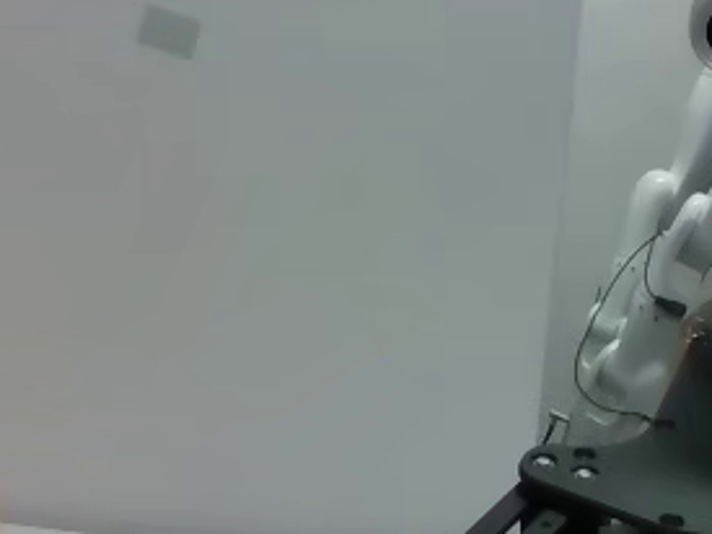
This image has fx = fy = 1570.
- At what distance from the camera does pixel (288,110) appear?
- 791 mm
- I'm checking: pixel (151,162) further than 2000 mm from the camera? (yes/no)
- no
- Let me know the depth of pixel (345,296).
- 803 mm
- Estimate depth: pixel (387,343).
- 805 mm
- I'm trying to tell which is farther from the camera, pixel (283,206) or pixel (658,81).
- pixel (658,81)
